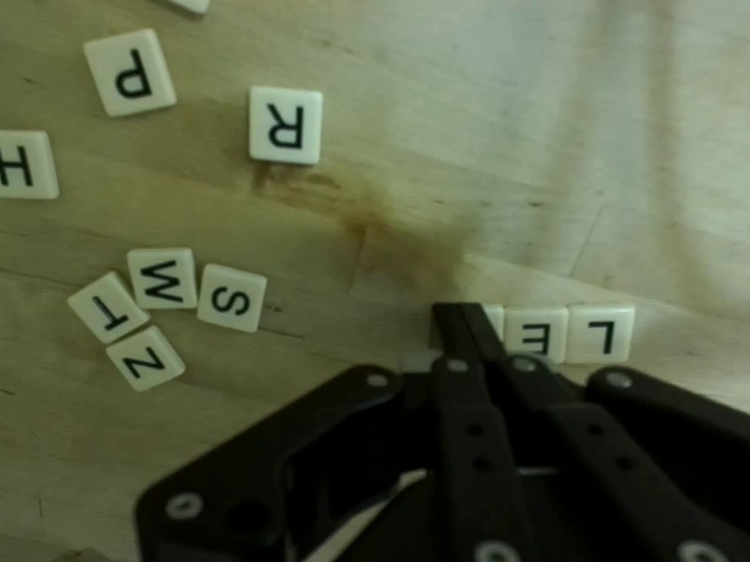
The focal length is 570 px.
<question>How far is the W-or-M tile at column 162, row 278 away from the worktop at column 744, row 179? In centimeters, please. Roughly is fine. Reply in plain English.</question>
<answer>Measured in 3D, the distance from the W-or-M tile at column 162, row 278 to the worktop at column 744, row 179 is 16 cm.</answer>
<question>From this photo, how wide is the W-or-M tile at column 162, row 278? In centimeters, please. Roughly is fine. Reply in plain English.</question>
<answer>From the image, the width of the W-or-M tile at column 162, row 278 is estimated at 2 cm.</answer>
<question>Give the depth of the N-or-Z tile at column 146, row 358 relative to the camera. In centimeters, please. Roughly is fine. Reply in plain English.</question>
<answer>Measured from the camera, the N-or-Z tile at column 146, row 358 is 18 cm away.</answer>
